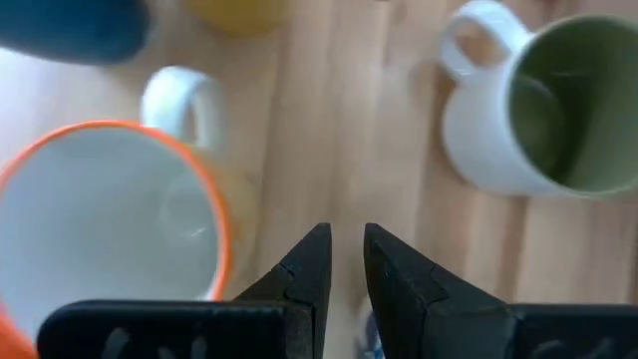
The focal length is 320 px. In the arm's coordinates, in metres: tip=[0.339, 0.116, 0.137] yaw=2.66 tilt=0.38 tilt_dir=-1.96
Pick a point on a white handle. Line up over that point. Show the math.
White handle: pixel (496, 15)
Spot straight below the gripper: (341, 213)
Offset right in the image: about 0.084 m
Offset up in the image: about 0.113 m
Image right, in the arm's axes = (cos(yaw), sin(yaw)) = (cos(2.66), sin(2.66)) = (-0.886, 0.463)
Image up, in the arm's axes = (-sin(yaw), cos(yaw)) = (-0.463, -0.886)
Move = offset right * image right + offset up * image up = 0.084 * (-0.886, 0.463) + 0.113 * (-0.463, -0.886) = (-0.127, -0.061) m
Goal = tip + move = (0.339, 0.116) + (-0.127, -0.061) = (0.212, 0.055) m
Distance to move = sqrt((-0.127)^2 + (-0.061)^2) = 0.141 m
Lined up already (within 0.02 m)? 0.141 >= 0.02, so no
